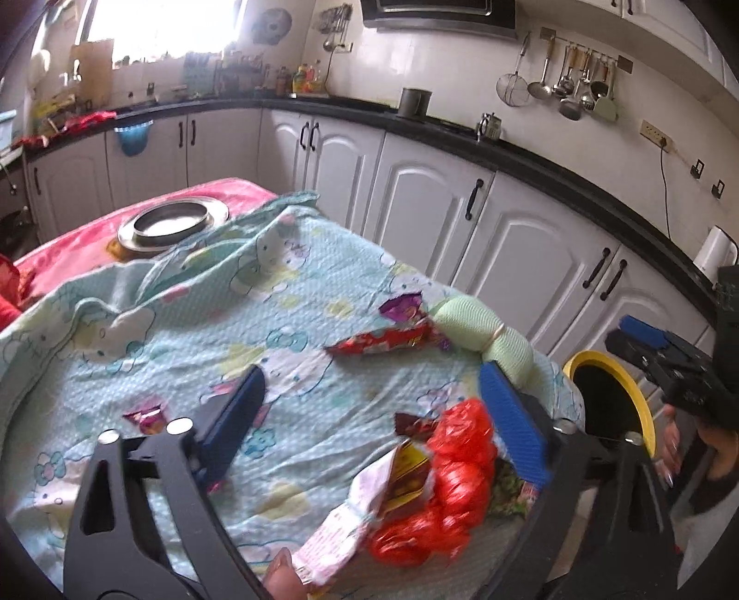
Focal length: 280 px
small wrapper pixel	(146, 416)
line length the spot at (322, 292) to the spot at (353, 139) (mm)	834
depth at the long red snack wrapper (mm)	273
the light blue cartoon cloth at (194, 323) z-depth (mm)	246
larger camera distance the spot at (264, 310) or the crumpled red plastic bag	spot at (264, 310)
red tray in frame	N
